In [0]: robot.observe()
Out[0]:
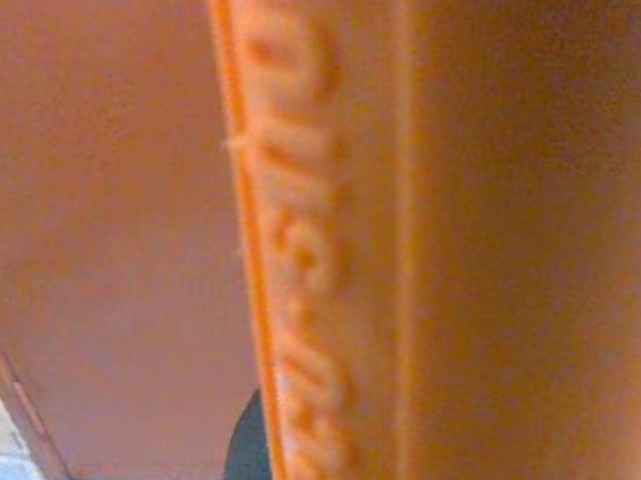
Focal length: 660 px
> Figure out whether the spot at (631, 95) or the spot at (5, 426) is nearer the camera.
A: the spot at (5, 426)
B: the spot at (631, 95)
B
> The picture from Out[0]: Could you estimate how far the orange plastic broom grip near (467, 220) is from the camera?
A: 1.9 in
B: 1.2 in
A
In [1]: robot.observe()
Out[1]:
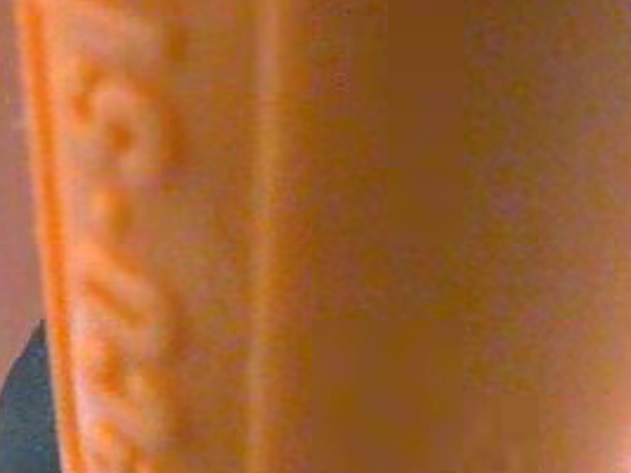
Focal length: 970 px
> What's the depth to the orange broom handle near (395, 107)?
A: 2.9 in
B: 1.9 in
B
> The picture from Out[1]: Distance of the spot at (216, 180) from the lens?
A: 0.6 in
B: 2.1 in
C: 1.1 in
B
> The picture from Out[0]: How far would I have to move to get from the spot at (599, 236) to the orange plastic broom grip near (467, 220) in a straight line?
0.4 in
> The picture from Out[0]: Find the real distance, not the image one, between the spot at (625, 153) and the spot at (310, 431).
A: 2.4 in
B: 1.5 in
B
